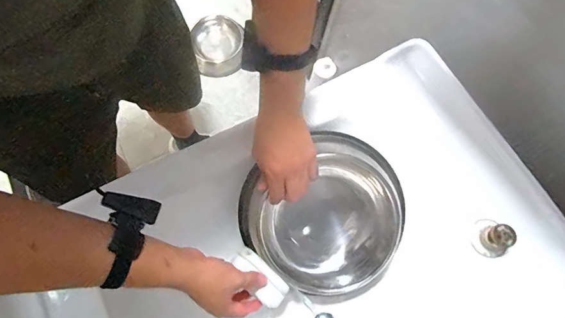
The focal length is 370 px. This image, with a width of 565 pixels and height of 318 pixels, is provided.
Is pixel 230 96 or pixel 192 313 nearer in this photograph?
pixel 192 313

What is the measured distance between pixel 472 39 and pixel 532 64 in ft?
0.446

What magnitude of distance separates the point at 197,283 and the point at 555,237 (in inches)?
20.49

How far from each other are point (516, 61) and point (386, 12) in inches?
14.47

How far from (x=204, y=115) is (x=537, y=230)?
108.8 cm

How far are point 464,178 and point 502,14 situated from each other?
28.2 cm

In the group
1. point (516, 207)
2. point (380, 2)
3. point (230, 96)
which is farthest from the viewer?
point (230, 96)

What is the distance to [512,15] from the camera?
2.053 feet

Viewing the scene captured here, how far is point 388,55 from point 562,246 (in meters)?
0.392

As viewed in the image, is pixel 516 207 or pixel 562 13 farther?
pixel 516 207

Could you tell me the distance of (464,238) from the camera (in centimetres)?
62.6

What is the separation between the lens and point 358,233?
0.608 metres

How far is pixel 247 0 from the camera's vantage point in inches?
61.30

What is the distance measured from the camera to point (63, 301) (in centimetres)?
52.0

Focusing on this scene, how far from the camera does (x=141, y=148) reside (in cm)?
137.5

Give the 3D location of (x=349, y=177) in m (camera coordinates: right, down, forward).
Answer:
(0.106, 0.029, 0.614)

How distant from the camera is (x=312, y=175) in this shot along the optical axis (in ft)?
1.813

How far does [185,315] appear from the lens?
61.4 centimetres

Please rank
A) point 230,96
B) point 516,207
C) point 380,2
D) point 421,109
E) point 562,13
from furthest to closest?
point 230,96
point 380,2
point 421,109
point 516,207
point 562,13

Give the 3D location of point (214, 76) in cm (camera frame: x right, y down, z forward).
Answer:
(-26.9, -32.4, 143.5)

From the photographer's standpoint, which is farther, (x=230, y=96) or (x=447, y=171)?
(x=230, y=96)

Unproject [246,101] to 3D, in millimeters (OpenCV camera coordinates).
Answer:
(-143, -224, 1432)

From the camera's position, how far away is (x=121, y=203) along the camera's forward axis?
448 mm
